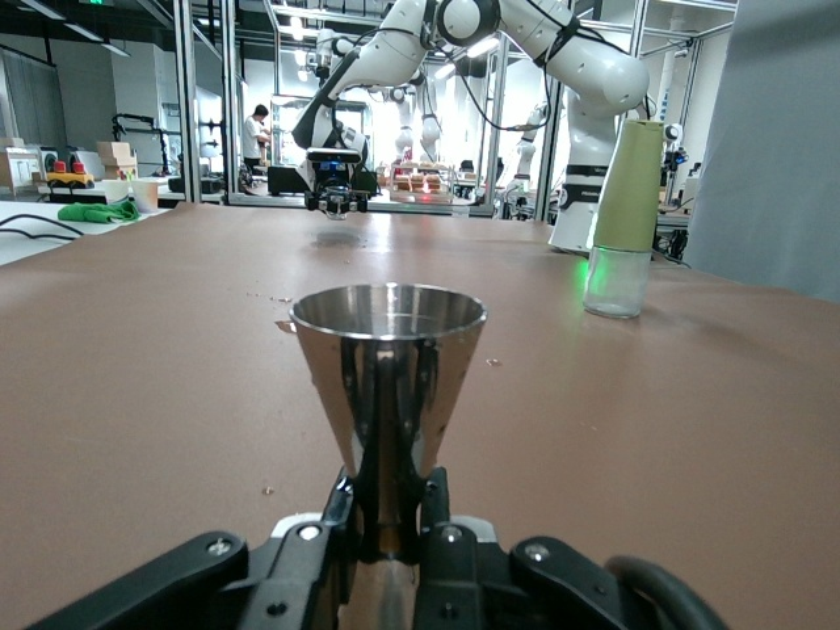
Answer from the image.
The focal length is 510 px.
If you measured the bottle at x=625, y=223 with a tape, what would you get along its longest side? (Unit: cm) 22.8 centimetres
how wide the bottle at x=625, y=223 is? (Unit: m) 0.066 metres
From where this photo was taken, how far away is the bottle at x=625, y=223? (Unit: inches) 23.7 inches
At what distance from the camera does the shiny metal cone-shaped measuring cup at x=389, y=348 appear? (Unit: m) 0.102 metres
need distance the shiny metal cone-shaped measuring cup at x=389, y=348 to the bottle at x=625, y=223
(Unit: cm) 56.9 centimetres
